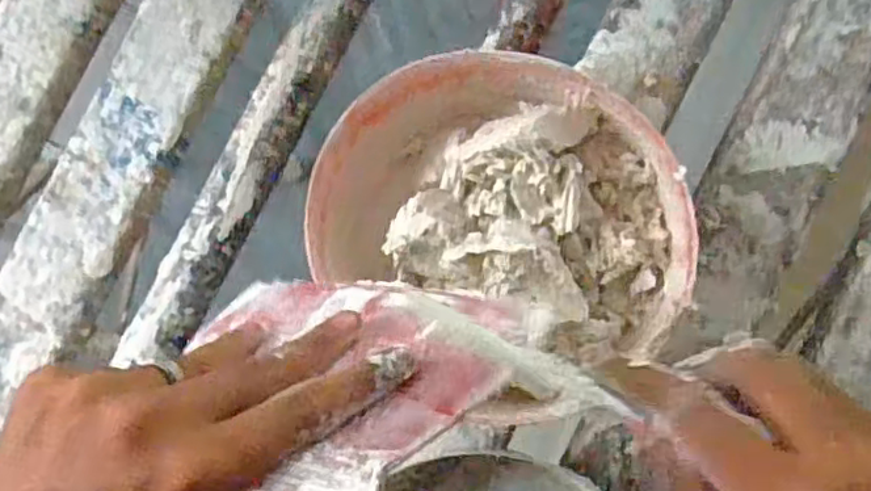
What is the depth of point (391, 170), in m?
0.43
